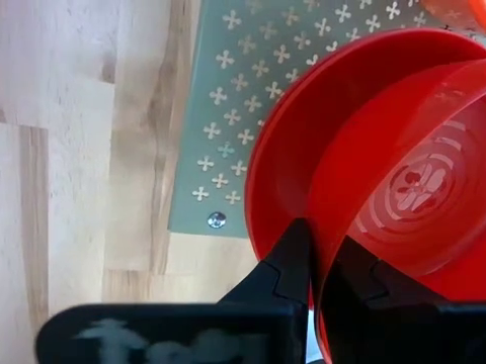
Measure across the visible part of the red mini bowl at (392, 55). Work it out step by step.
Actual size ≈ 9.0 cm
Edges: (245, 200), (437, 30)
Size in pixels = √((437 − 245)² + (200 − 30)²) = 256 px
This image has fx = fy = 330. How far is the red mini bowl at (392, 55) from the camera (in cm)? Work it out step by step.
Depth = focal length × actual size / size in pixels = 330 × 9.0 / 256 = 11.6 cm
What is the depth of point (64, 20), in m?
0.232
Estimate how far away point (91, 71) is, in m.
0.248
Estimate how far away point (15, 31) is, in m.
0.227
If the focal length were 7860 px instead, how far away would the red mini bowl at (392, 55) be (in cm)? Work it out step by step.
Depth = focal length × actual size / size in pixels = 7860 × 9.0 / 256 = 276.3 cm
